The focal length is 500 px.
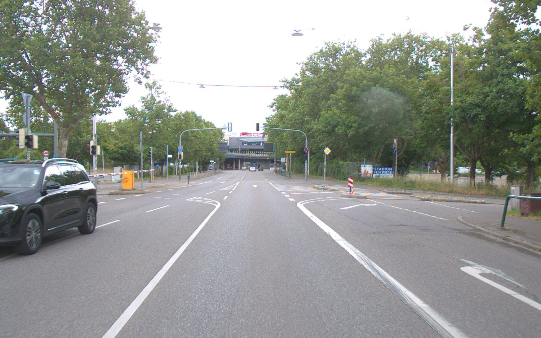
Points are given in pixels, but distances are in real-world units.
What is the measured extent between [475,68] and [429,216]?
89.5 feet

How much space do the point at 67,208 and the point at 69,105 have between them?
2538 cm

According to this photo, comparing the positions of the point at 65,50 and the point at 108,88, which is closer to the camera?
the point at 65,50

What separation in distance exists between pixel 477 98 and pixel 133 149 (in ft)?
107

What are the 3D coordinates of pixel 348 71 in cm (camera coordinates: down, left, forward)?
(-1115, -932, 5985)

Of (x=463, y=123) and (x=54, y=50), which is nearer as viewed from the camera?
(x=54, y=50)

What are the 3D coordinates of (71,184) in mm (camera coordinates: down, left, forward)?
(314, 4157, 10427)

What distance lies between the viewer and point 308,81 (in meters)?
67.8

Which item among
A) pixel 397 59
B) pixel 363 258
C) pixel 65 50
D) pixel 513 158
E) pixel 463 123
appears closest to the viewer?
pixel 363 258

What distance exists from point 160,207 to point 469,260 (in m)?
12.9

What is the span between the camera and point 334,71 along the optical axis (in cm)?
6667

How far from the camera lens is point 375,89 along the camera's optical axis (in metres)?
45.4

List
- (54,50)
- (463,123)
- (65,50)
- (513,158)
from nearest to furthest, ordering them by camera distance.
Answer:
(65,50) < (54,50) < (513,158) < (463,123)

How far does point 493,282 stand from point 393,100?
1592 inches

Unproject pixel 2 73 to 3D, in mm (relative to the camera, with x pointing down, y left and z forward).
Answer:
(-5266, 15462, 28654)

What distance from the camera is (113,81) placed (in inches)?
1395

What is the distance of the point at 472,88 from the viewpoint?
128ft

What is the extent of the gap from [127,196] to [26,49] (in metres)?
9.76

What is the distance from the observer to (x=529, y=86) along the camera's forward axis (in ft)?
62.7

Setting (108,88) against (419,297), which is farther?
(108,88)

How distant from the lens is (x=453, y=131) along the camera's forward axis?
4297 cm

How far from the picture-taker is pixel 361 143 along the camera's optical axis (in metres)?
49.6

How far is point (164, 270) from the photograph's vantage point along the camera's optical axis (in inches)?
292
